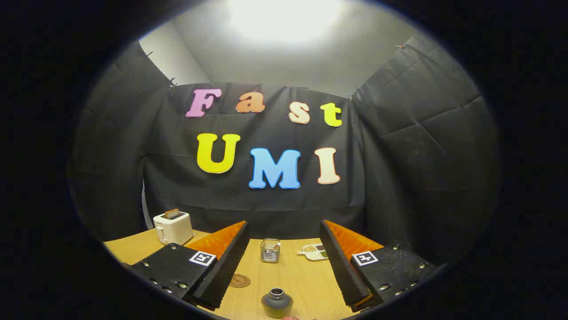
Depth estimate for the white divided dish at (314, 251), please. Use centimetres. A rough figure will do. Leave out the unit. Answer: 56
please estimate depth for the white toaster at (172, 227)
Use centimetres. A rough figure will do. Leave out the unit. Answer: 43
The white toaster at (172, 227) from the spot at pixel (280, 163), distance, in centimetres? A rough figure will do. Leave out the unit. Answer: 76
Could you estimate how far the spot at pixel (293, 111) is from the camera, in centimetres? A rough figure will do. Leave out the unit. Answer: 106
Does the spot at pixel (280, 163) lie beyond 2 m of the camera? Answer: no
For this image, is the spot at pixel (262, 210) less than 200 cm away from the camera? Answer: yes
